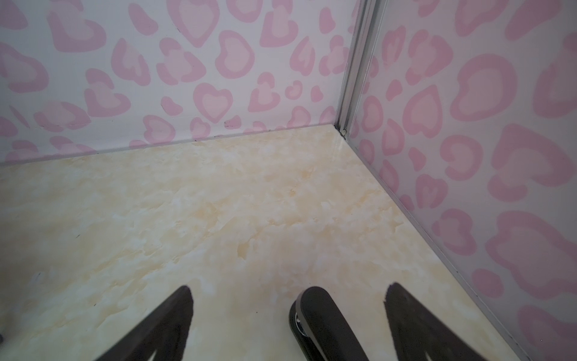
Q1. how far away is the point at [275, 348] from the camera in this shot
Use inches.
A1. 7.5

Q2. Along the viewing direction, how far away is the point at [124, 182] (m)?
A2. 0.321

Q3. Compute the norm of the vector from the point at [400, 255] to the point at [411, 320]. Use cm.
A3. 22.0

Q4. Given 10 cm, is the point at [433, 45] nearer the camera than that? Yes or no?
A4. no

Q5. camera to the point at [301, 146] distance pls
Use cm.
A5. 40.9

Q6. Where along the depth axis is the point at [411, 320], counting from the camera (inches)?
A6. 2.7

